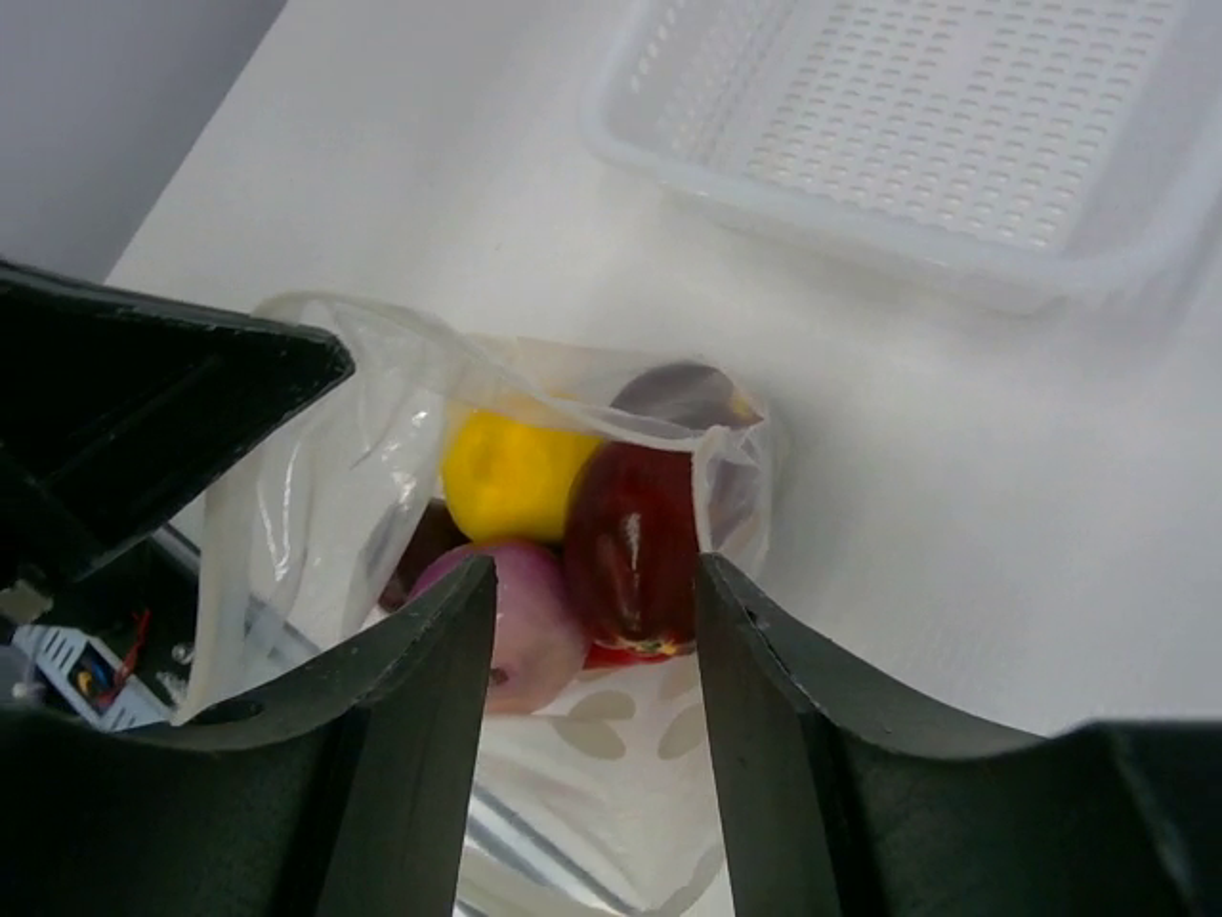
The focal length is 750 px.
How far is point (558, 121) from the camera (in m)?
0.502
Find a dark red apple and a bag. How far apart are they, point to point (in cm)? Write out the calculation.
Dark red apple: pixel (631, 533), depth: about 25.8 cm
Bag: pixel (312, 520), depth: about 47.6 cm
Gap in the image plane: about 19.8 cm
Depth gap = 47.6 - 25.8 = 21.8 cm
Distance = sqrt(gap in the image plane^2 + depth gap^2) = sqrt(19.8^2 + 21.8^2) = 29.4 cm
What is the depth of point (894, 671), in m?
0.337
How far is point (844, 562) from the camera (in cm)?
35.8
